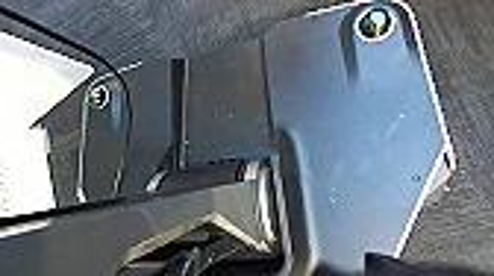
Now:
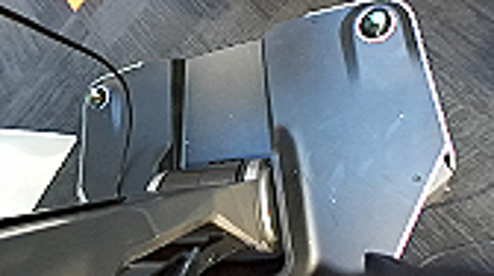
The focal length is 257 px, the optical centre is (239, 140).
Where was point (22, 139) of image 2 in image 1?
[42, 57]
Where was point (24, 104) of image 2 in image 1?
[54, 15]
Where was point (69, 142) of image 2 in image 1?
[86, 72]
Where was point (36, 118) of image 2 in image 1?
[61, 34]
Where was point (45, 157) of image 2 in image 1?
[60, 79]
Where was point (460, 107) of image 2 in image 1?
[469, 184]
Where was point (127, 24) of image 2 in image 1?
out of view
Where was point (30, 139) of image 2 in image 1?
[51, 59]
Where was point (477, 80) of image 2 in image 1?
out of view
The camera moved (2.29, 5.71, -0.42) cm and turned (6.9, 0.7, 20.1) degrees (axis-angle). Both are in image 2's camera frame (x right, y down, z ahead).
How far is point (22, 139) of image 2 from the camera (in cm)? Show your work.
In image 1: (42, 57)
Lens distortion: small
Corrected for the turn = (42, 57) rotated by (-6.9, -0.7, -20.1) degrees = (29, 161)
Disparity in y = 161 - 139 = 22 px
Pixels from centre = 161 - 140 = 21 px
Depth = (focal length * move down - pixels from centre * move ahead) / disparity = (257 * 5.71 - 21 * (-0.42)) / 22 = (1467.47 - (-8.82)) / 22 = 1476.29 / 22 = 67.1 cm
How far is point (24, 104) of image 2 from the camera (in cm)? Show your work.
In image 1: (54, 15)
Lens distortion: small
Corrected for the turn = (54, 15) rotated by (-6.9, -0.7, -20.1) degrees = (30, 118)
Disparity in y = 118 - 104 = 14 px
Pixels from centre = 118 - 140 = -22 px
Depth = (focal length * move down - pixels from centre * move ahead) / disparity = (257 * 5.71 - (-22) * (-0.42)) / 14 = (1467.47 - 9.24) / 14 = 1458.23 / 14 = 104.2 cm
